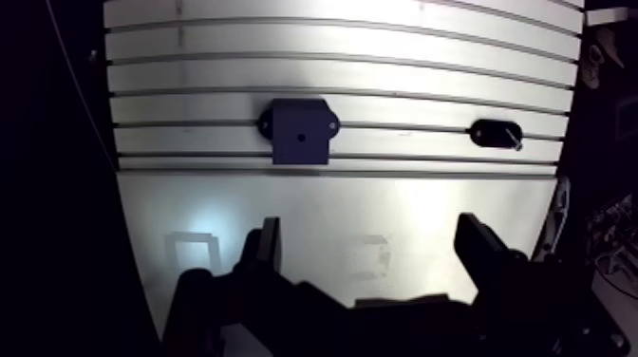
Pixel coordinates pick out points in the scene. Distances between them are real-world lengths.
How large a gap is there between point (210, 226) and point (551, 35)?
66.8cm

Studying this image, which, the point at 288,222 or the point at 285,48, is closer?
the point at 285,48

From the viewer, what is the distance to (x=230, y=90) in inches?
20.00

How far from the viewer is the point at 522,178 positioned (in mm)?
581

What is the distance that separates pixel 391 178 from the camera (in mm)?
565

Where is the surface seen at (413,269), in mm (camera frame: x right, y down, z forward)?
(200, 161, 643)

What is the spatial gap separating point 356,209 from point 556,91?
0.425 metres

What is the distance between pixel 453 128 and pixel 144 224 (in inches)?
21.08

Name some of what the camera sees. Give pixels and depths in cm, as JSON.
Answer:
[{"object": "bolt", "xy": [514, 140], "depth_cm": 52.1}, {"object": "dark block", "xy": [299, 134], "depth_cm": 47.3}]

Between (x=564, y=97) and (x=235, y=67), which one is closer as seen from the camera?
(x=235, y=67)

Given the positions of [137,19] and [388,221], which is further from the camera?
[388,221]

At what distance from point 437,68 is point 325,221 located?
30.0 cm

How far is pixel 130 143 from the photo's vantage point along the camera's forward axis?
52.6cm

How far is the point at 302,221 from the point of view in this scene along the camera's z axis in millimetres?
589

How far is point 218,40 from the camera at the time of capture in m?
0.473

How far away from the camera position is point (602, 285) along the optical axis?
1867mm

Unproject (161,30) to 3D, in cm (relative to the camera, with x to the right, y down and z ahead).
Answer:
(-20.5, -21.6, 46.0)

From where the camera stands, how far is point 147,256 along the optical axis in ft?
1.977
